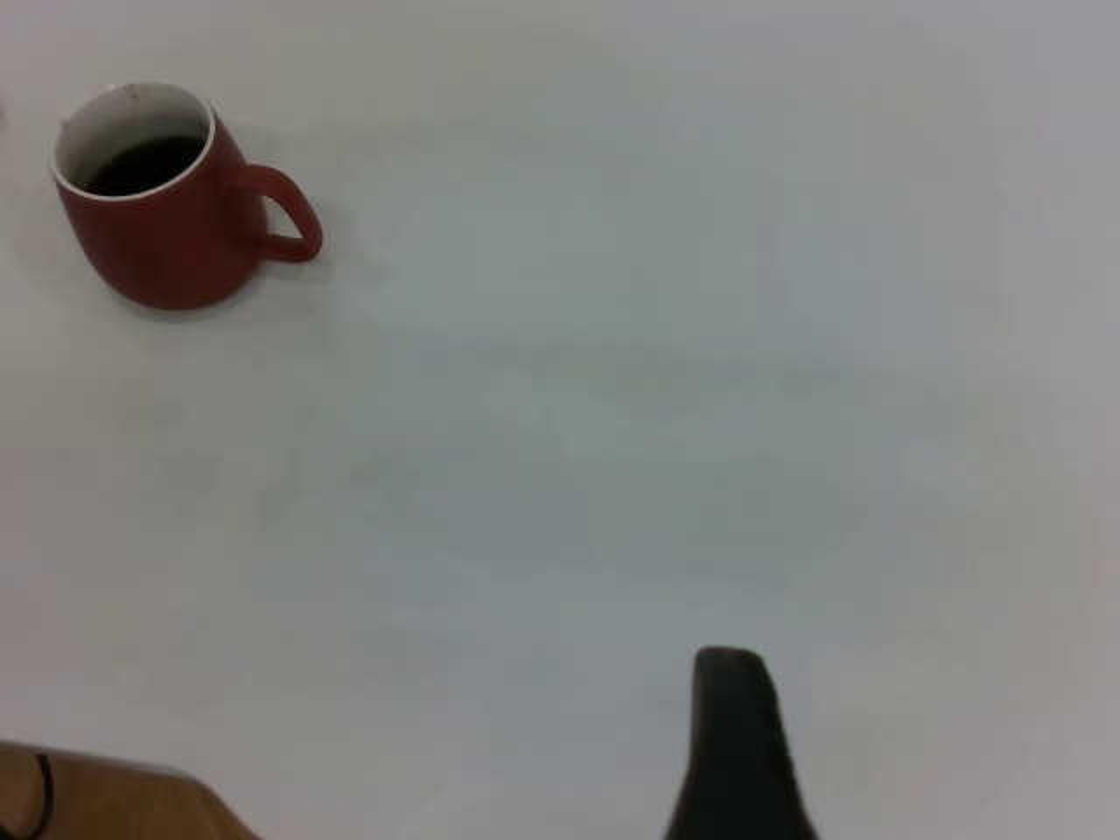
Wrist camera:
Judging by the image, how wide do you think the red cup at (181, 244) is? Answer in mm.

Approximately 95 millimeters

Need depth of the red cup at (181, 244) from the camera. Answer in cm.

Approximately 54.6 centimeters

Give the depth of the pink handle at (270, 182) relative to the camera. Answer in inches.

Approximately 21.4 inches

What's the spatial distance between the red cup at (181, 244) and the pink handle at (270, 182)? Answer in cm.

Approximately 5.5 centimeters

